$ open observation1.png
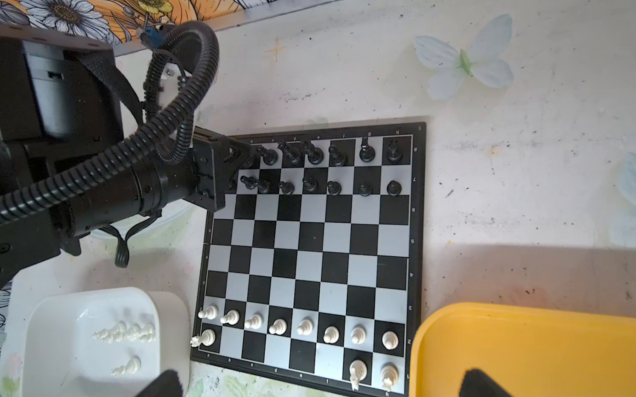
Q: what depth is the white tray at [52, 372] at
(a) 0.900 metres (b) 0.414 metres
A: b
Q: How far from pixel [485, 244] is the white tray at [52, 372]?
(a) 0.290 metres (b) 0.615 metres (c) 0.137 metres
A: b
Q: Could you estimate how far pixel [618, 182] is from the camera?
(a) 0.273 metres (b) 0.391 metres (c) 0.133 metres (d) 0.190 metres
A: a
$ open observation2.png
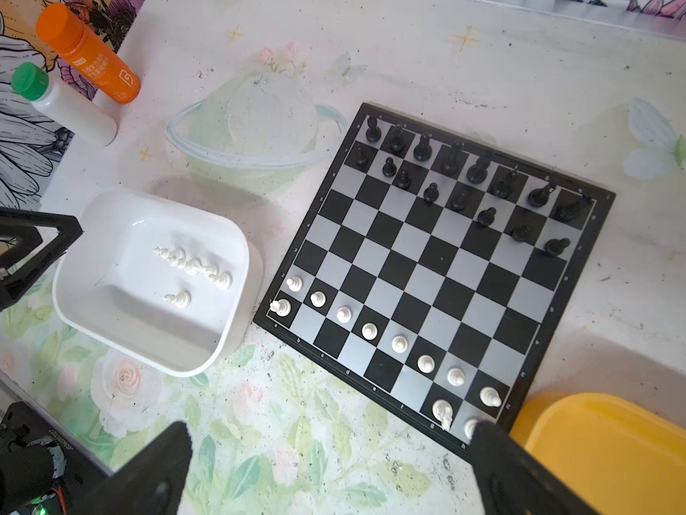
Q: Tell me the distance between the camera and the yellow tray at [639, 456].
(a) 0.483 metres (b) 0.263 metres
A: b
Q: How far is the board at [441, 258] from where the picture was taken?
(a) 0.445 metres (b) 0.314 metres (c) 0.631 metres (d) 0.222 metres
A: b
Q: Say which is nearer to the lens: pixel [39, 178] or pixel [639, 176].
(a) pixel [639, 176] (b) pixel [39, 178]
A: a
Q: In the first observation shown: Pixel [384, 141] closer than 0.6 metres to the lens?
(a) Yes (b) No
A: a
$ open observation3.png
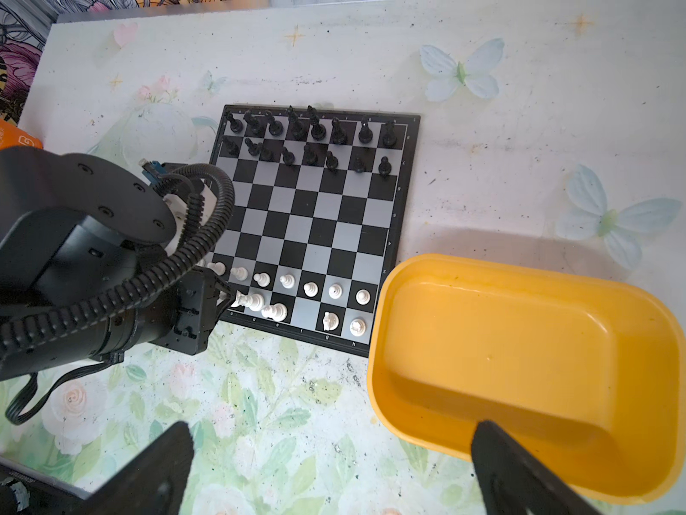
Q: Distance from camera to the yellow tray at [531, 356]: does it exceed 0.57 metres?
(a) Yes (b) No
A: b
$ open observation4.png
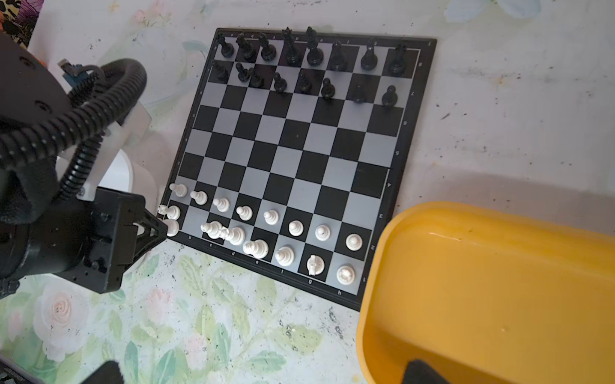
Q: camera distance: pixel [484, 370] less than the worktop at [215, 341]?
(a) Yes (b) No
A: a
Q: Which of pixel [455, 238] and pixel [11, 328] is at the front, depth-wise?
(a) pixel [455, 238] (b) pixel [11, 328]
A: a
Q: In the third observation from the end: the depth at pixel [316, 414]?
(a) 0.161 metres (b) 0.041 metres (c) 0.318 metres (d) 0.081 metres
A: c
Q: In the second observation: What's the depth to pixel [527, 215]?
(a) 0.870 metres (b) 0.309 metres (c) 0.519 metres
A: b
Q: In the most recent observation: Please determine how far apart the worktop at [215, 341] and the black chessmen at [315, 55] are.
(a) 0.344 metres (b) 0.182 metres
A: a
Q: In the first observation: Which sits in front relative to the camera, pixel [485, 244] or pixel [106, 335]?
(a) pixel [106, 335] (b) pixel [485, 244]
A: b
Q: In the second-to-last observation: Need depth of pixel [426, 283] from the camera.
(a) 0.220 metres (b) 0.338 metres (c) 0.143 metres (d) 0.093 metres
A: b
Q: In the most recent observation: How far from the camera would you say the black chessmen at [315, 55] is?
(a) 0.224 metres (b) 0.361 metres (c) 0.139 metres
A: b
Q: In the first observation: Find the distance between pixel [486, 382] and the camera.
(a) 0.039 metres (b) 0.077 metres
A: b
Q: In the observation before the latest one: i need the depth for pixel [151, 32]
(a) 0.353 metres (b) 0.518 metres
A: b
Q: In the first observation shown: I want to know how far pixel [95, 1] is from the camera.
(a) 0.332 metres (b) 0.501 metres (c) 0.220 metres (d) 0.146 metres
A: b
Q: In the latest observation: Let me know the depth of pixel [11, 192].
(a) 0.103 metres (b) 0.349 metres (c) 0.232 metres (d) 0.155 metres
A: a
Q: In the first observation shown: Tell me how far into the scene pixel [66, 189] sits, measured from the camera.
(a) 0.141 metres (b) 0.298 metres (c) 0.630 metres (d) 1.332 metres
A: a
